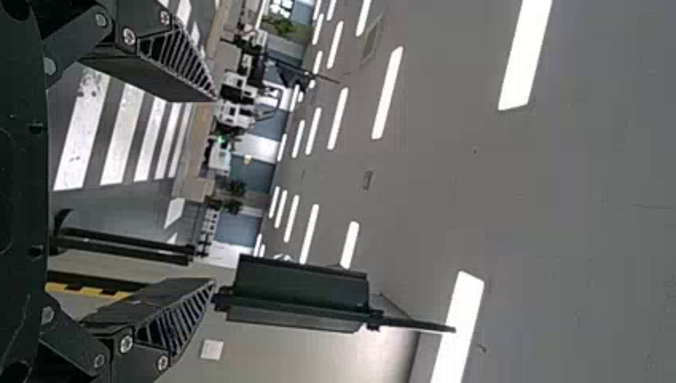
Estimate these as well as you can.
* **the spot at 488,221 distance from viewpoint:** 2.233 m.
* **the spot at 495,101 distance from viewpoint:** 2.435 m.
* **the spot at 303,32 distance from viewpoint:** 10.857 m.
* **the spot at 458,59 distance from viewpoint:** 3.025 m.
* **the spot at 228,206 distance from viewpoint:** 10.580 m.
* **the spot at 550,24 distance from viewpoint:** 2.103 m.
